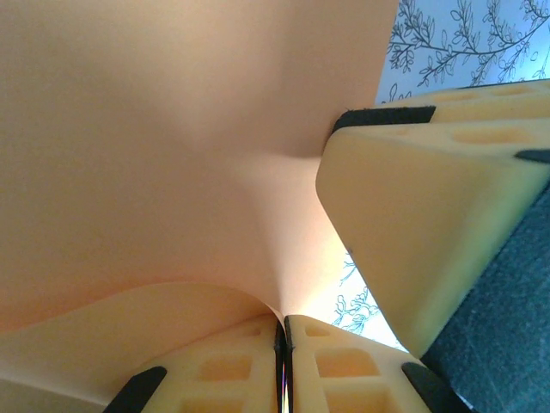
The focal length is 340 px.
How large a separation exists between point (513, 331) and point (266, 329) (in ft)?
0.161

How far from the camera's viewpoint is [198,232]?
0.068m

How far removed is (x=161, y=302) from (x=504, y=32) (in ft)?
0.478

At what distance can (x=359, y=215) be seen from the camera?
6.1cm

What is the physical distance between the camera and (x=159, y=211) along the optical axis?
0.201ft

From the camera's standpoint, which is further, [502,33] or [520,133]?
[502,33]

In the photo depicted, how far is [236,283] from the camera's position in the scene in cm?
8.0

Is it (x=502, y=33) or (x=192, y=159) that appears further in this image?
(x=502, y=33)

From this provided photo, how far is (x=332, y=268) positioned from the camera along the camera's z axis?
105mm

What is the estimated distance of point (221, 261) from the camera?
0.244 feet

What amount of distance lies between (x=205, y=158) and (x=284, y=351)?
4.8 centimetres

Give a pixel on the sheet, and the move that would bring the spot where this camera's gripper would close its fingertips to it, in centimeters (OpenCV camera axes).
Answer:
(172, 130), offset (-2.0, -4.8, -3.6)

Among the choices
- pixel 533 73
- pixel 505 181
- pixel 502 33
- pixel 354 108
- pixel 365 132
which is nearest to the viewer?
pixel 505 181

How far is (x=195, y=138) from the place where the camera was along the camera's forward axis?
0.199 ft

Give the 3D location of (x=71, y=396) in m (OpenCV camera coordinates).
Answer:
(-0.037, 0.034, 0.060)

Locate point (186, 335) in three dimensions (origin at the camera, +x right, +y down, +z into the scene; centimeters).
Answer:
(-2.0, 2.7, 7.1)

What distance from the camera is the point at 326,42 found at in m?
0.073

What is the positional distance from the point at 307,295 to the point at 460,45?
0.306 feet
